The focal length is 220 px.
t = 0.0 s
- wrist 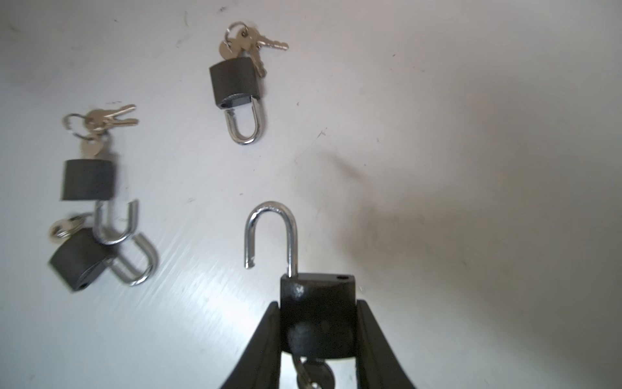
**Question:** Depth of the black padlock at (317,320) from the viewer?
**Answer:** Estimated at 8.5 cm.

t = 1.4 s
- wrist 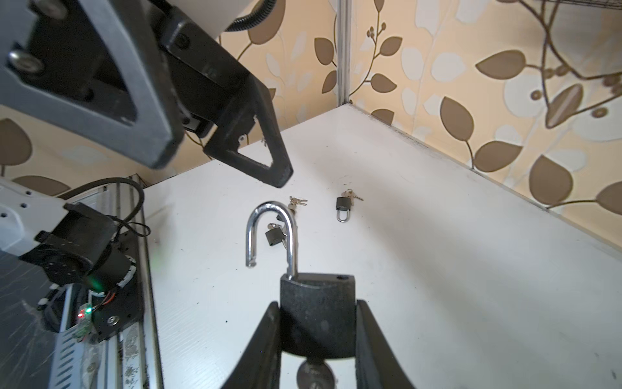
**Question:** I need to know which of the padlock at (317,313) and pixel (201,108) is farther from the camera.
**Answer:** I think pixel (201,108).

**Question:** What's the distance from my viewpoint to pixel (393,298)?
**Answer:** 35.5 cm from the camera.

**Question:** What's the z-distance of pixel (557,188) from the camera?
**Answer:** It's roughly 44.7 cm from the lens.

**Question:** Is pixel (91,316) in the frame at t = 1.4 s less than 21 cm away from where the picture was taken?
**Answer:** No.

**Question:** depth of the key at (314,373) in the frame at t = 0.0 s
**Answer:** About 8.8 cm from the camera.

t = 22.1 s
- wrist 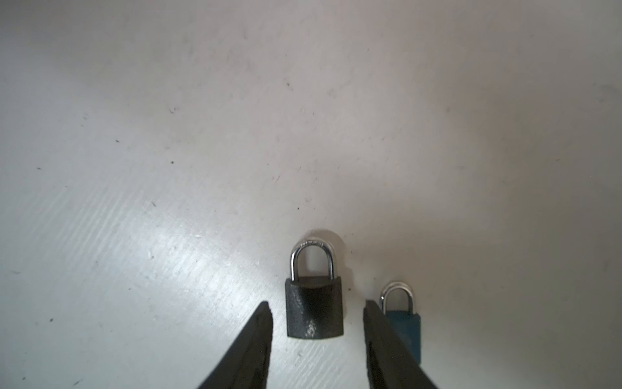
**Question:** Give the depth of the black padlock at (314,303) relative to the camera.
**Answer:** Around 12.1 cm.

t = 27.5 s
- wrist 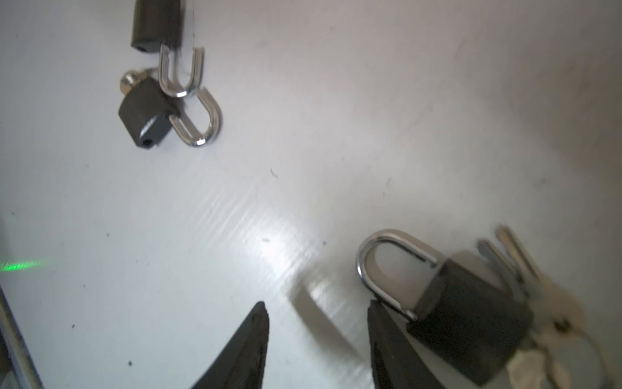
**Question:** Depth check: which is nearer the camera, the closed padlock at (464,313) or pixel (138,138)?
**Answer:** I'd say the closed padlock at (464,313).

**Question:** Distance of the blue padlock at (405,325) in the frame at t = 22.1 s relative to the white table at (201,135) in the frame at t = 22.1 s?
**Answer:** Approximately 15.8 cm.

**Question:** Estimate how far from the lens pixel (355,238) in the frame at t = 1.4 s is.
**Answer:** The depth is 43.4 cm.

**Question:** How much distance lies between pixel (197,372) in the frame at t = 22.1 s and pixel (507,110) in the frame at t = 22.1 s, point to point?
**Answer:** It comes to 24.1 cm.

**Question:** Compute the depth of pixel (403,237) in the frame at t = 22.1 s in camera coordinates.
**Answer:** It's 13.3 cm away.

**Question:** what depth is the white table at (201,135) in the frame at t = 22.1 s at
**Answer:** That's 13.2 cm.

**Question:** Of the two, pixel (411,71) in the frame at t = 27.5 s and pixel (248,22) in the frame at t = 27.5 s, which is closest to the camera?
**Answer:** Pixel (411,71) in the frame at t = 27.5 s, I think.

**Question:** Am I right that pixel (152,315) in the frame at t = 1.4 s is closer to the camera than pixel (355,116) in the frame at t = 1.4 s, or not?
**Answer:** Yes.

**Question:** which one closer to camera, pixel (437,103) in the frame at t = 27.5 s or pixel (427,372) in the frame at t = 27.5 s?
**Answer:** I'd say pixel (427,372) in the frame at t = 27.5 s.

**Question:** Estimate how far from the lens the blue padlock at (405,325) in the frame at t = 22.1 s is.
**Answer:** I'd say 12.3 cm.

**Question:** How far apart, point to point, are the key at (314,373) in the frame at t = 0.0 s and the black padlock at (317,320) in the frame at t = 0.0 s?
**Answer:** Around 2.2 cm.

